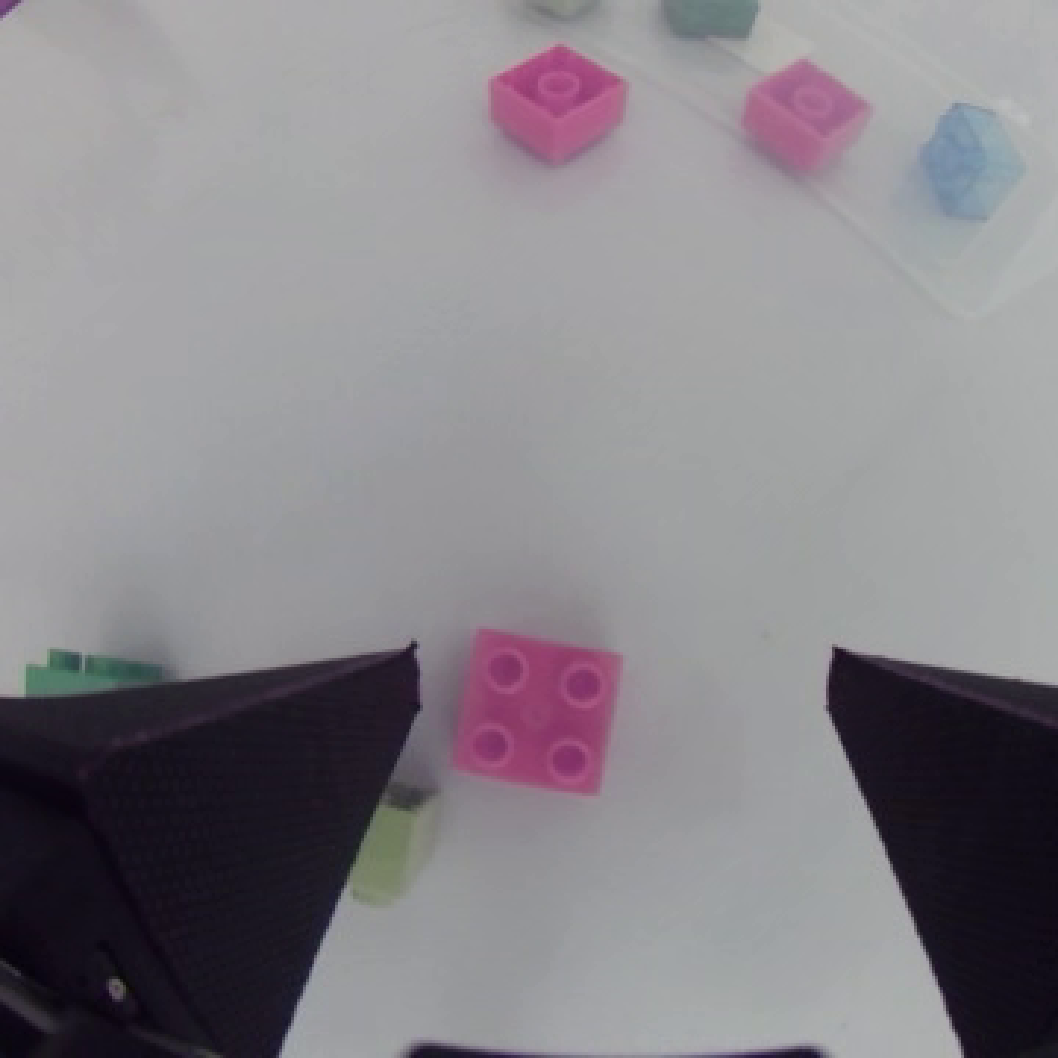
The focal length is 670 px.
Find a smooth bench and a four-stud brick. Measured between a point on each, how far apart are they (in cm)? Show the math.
Smooth bench: pixel (1044, 442), depth ≈ 19.0 cm
Four-stud brick: pixel (536, 709), depth ≈ 13.3 cm
Difference across the image ≈ 16.8 cm
Depth difference = 19.0 − 13.3 = 5.7 cm
Straight-line distance = √(difference across the image² + depth difference²) = √(16.8² + 5.7²) = 17.7 cm
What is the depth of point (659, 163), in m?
0.20
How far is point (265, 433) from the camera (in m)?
0.16
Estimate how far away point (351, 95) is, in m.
0.20
